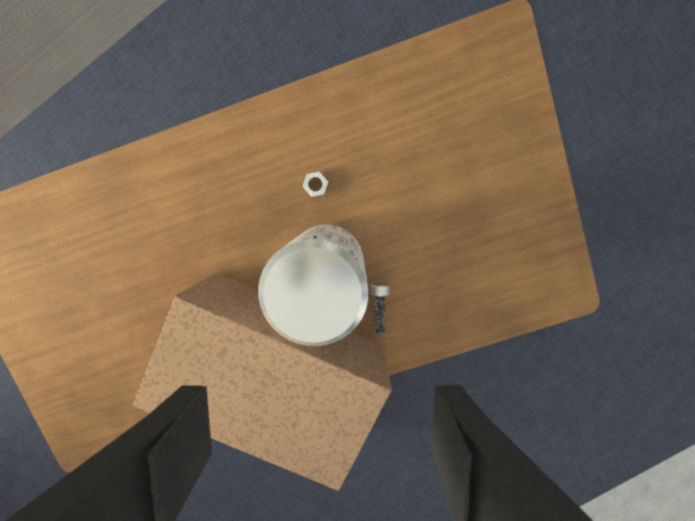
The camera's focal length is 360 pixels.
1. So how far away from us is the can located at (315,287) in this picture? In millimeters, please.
213 millimeters.
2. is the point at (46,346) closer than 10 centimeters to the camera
No.
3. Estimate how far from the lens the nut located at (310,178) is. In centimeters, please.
31.2 centimeters.
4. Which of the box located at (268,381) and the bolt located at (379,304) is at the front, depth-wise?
The box.
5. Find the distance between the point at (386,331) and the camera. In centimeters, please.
34.6 centimeters.
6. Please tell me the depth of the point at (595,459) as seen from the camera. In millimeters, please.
367 millimeters.
